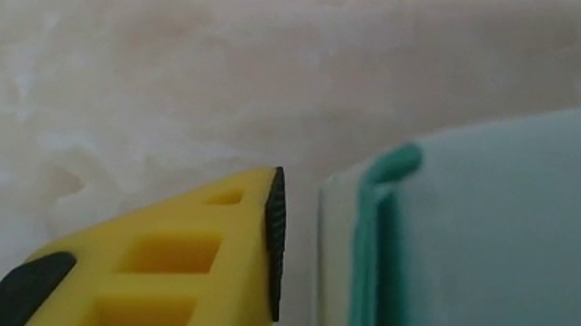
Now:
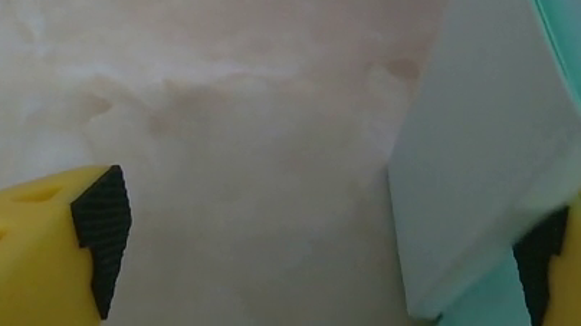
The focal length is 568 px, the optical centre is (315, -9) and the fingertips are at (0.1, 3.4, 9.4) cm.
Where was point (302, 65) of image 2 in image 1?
[306, 152]
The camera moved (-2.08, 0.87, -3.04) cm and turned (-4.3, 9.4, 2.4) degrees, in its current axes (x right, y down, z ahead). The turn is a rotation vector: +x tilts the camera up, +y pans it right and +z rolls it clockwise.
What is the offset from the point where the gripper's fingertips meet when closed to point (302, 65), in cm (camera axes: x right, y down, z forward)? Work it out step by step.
In image 1: (306, 152)
Lens distortion: small
Without the rotation = (306, 152) rotated by (4.3, -9.4, -2.4) degrees = (219, 111)
Disparity in x = 219 − 302 = -83 px
Pixels from centre = 219 − 315 = -96 px
Depth = (focal length × move right − pixels from centre × move ahead) ÷ disparity = (568 × (-2.08) − (-96) × (-3.04)) ÷ (-83) = (-1181.44 − 291.84) ÷ (-83) = -1473.28 ÷ (-83) = 17.8 cm
Right of the camera = (x − centre x) × depth ÷ focal length = (302 − 315) × 17.8 ÷ 568 = -0.4 cm
Down from the camera = (y − centre y) × depth ÷ focal length = (65 − (-9)) × 17.8 ÷ 568 = 2.3 cm
Offset = (right, down, depth) − fingertips = (-0.4, 2.3, 17.8) − (0.1, 3.4, 9.4) = (-0.5, -1.1, 8.4) cm
If I closed now, would that point be between the fingertips? no
